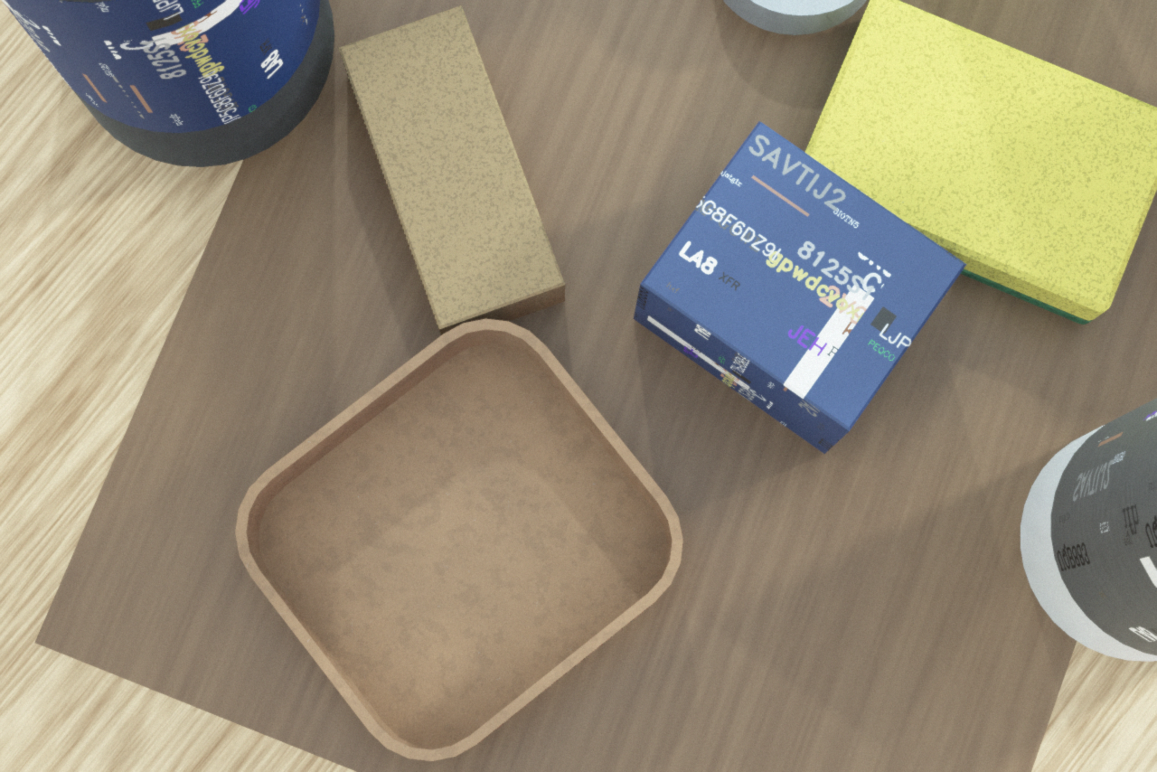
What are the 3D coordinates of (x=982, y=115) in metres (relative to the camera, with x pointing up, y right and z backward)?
(0.086, 0.129, -0.631)

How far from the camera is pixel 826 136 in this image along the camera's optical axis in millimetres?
629

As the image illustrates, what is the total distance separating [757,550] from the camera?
63.2cm

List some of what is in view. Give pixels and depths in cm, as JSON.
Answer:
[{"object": "box", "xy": [794, 288], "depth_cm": 58.9}, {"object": "sponge", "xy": [993, 156], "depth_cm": 62.9}]

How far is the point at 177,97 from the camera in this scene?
1.893ft

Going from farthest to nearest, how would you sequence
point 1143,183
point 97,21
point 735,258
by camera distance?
point 1143,183, point 735,258, point 97,21

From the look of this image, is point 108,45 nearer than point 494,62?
Yes

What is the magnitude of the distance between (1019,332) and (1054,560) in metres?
0.086

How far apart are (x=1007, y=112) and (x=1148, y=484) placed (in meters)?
0.175

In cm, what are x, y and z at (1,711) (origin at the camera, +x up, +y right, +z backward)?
(-10.2, -18.1, -62.2)

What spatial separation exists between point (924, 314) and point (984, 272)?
5.6 cm

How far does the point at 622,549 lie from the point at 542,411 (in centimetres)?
5.1

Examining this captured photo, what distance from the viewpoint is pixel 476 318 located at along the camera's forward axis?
620mm

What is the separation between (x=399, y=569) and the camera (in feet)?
2.058

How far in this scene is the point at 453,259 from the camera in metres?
0.618

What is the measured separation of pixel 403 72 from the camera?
0.627m

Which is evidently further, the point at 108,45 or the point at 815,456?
the point at 815,456

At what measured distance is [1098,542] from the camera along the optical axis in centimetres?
54.4
